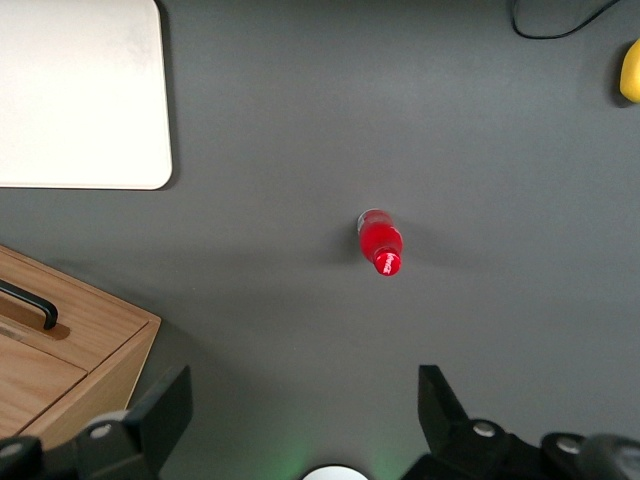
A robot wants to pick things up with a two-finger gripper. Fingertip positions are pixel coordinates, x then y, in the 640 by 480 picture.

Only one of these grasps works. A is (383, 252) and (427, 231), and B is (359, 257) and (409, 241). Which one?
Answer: B

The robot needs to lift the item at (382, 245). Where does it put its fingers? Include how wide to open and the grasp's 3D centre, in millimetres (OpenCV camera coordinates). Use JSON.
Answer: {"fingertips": [[362, 260], [407, 241]], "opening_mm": 53, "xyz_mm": [67, 12, 430]}

